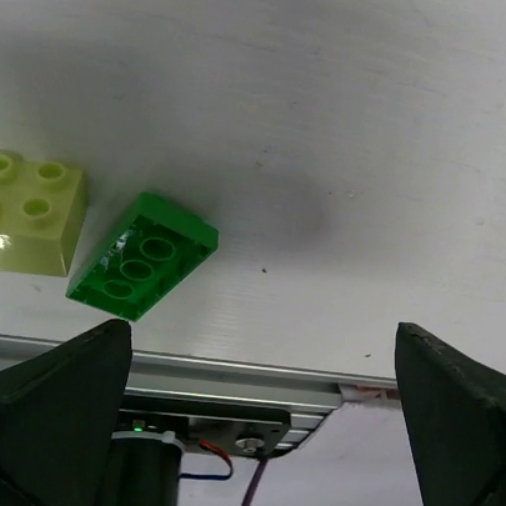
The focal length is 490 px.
Starting from the middle of the photo, should the arm slide left or right to touch the pale yellow-green lego @ 3,213?
A. right
B. left
Answer:
B
Would a right-to-left scan of this photo reach the green lego @ 158,241 before the pale yellow-green lego @ 3,213?
A. no
B. yes
Answer:
B
